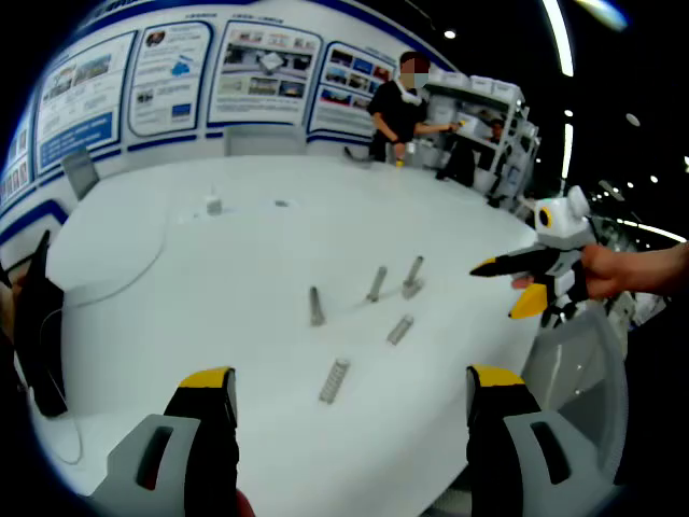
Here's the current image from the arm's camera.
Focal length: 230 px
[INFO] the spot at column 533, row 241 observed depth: 929 millimeters
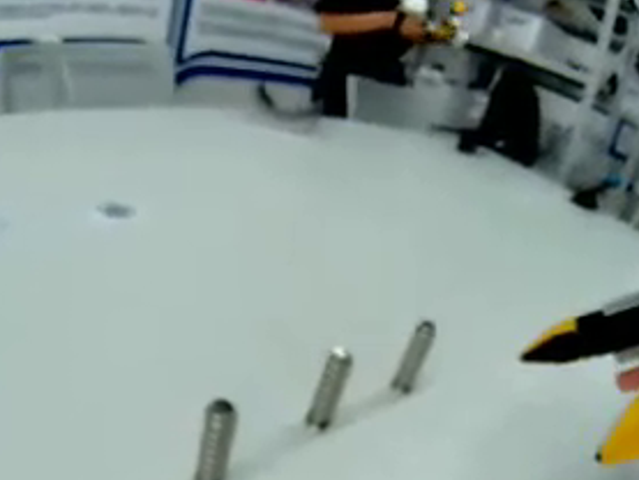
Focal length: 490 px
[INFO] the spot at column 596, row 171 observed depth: 2480 millimeters
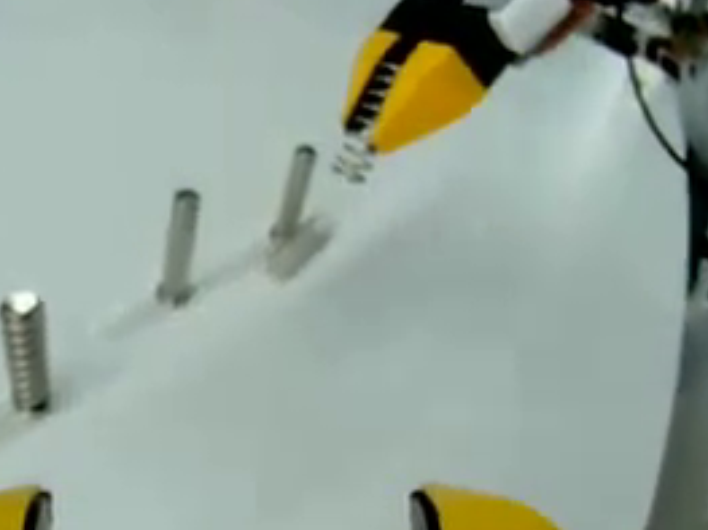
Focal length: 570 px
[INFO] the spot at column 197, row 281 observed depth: 275 millimeters
